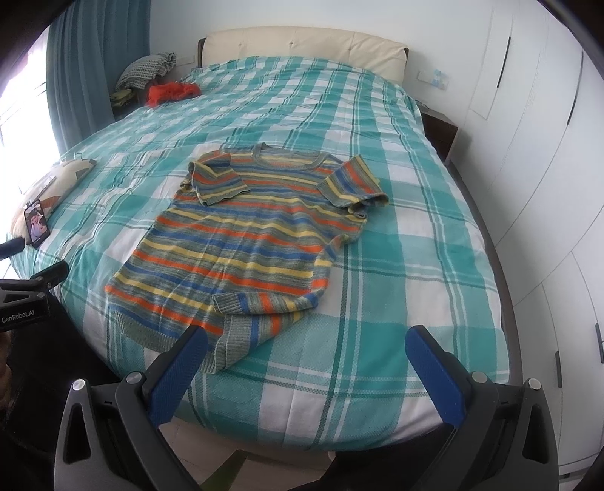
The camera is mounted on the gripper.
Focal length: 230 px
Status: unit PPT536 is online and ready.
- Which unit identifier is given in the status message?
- PPT536
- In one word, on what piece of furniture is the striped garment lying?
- Bed
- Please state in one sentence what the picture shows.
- The picture shows a striped knit garment lying partly folded on a bed with a teal-and-white checked cover, with gripper jaws visible at the bottom edge.
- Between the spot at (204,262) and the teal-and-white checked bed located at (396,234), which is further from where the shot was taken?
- the teal-and-white checked bed located at (396,234)
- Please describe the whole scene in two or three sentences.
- A bed with a checked cover and a cream padded headboard fills most of a bedroom, and a multicoloured striped knit garment is spread on it. A red cloth lies towards the far left of the bed, near a blue-grey curtain, and white cabinets line the right side. Dark gripper jaws with blue inner pads extend into view at the bottom, and part of another device is visible at the left edge.
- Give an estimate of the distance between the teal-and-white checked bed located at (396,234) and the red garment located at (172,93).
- 154.7 centimeters
